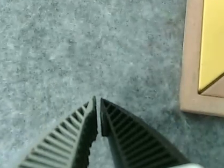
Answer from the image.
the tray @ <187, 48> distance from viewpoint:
6.0 in.
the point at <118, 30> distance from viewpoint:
6.6 in.
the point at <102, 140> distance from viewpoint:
6.1 in.
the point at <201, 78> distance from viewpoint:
5.7 in.
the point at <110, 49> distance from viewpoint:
6.6 in.
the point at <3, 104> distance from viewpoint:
6.7 in.
